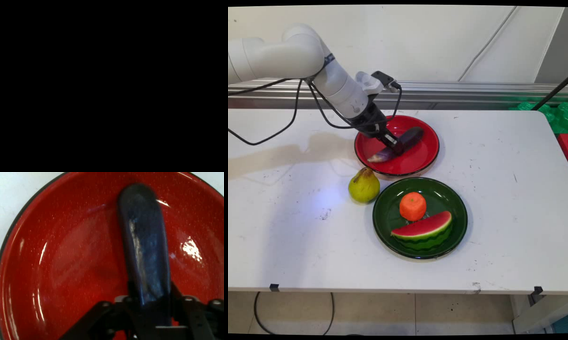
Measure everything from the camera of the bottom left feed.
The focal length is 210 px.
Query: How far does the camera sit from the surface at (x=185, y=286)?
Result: Around 21.7 centimetres
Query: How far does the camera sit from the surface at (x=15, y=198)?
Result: Around 21.5 centimetres
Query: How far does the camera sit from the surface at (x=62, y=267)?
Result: Around 20.3 centimetres
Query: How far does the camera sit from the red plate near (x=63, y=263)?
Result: Around 20.4 centimetres
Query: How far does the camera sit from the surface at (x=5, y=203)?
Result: Around 21.3 centimetres
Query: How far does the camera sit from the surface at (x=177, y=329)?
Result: Around 10.7 centimetres
